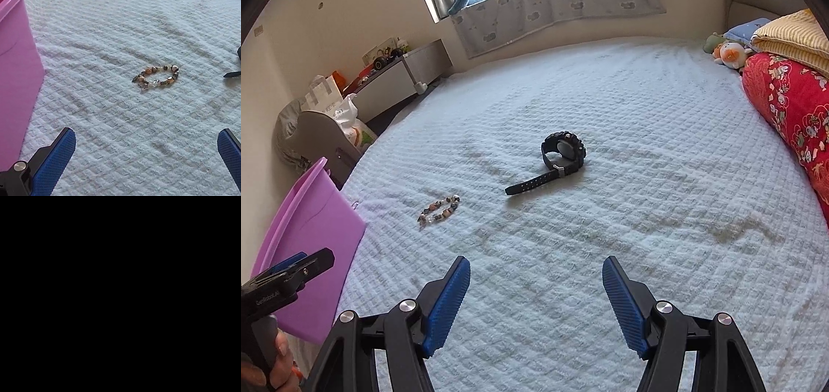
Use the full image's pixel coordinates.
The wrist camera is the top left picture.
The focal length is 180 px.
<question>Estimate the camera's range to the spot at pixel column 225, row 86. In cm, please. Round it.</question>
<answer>29 centimetres</answer>
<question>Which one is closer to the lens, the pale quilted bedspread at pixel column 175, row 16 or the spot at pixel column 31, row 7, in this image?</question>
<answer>the pale quilted bedspread at pixel column 175, row 16</answer>
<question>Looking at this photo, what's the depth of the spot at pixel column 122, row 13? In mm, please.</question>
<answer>434 millimetres</answer>
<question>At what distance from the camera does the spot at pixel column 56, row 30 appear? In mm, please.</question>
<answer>410 millimetres</answer>
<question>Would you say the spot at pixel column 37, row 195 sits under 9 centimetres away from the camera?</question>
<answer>yes</answer>
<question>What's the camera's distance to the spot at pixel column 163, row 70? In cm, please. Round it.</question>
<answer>33 centimetres</answer>
